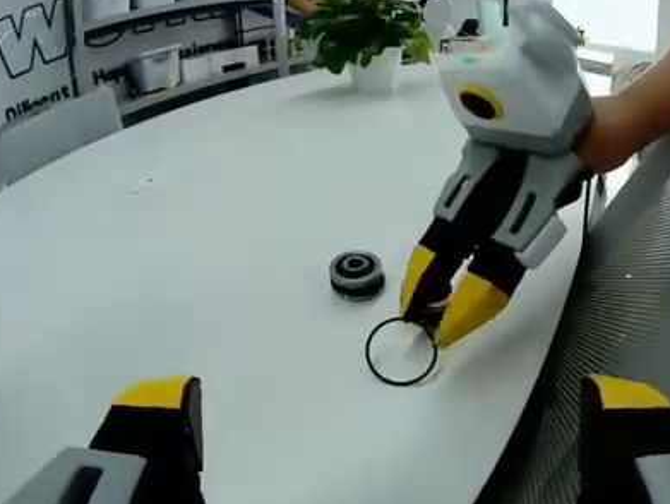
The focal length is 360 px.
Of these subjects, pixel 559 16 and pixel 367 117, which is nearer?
pixel 559 16

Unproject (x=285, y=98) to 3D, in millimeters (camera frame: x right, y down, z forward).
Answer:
(-151, -420, 946)

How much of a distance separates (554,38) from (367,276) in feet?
0.668

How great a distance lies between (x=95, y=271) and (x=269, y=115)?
58.1 cm

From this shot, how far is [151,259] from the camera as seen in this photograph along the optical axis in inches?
14.05

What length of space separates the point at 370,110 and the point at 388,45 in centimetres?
22.6

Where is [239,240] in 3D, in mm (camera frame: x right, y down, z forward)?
(-100, -10, 368)

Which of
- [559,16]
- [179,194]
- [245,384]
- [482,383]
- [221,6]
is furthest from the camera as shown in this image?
[221,6]

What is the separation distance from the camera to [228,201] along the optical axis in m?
0.447

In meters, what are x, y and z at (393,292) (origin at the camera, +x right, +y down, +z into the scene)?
(0.045, 0.032, 0.282)

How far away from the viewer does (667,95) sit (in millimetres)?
168

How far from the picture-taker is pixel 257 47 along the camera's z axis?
102.98 inches

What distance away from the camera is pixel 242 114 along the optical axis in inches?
33.83

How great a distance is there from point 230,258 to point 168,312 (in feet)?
0.280

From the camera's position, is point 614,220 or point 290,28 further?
point 290,28

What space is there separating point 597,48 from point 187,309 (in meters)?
5.809

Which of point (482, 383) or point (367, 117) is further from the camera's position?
point (367, 117)

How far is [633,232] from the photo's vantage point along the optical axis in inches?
9.00

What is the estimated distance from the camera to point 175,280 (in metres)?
0.324

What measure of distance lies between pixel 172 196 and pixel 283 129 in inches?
11.60

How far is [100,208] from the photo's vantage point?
0.486 metres

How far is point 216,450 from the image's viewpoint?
7.35 inches

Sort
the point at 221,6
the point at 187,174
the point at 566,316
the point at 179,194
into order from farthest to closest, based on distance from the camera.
the point at 221,6
the point at 187,174
the point at 179,194
the point at 566,316
